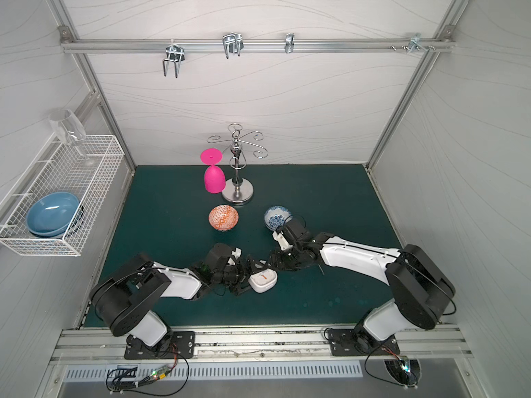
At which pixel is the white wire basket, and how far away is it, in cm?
(52, 210), 63.1 cm
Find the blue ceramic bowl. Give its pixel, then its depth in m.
(50, 215), 0.627 m
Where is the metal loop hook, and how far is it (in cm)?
(233, 43), 77.7 cm
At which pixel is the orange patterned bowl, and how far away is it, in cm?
(224, 217), 102.3 cm
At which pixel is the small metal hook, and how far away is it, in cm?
(290, 45), 79.4 cm
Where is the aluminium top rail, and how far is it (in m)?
(69, 44), 0.773 m
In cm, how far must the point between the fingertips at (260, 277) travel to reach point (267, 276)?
2.3
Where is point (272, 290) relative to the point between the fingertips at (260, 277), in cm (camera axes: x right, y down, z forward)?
3.9, 4.4, 0.2
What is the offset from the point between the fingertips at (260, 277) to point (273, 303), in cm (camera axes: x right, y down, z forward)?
4.3, 8.2, -1.2
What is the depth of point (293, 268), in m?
0.77
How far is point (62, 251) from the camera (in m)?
0.59
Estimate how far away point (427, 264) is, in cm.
47.5
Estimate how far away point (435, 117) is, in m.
0.87
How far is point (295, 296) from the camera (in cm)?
84.4
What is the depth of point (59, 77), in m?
0.77
